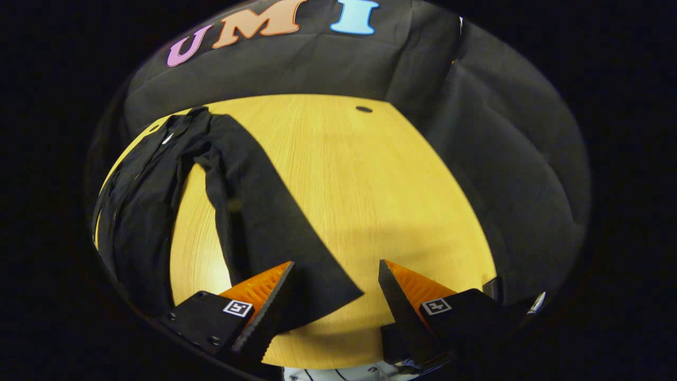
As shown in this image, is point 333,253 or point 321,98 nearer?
point 333,253

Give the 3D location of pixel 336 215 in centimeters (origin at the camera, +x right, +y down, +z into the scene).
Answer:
(0.2, 1.0, 21.8)

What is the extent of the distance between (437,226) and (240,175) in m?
0.307

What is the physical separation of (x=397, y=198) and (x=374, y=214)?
0.056 m

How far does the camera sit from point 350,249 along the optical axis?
19.2 centimetres

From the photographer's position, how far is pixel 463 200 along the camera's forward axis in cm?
27.5

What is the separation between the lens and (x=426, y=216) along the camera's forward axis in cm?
23.9

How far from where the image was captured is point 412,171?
0.304 meters

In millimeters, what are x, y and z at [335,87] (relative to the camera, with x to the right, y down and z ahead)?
(3, -549, 548)

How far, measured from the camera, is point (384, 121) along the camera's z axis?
44.1 centimetres

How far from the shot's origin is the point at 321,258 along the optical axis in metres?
0.179

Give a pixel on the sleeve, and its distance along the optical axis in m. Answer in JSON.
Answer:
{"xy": [264, 211], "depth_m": 0.204}

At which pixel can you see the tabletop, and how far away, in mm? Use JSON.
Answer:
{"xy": [370, 185], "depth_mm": 262}

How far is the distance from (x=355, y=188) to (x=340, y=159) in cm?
7.8

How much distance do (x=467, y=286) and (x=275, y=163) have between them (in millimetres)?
368

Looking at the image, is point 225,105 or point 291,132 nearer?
point 291,132

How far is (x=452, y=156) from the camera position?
2.137ft

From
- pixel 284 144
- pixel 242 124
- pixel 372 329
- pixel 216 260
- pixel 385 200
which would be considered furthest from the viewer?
pixel 242 124

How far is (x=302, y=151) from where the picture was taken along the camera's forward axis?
0.296m
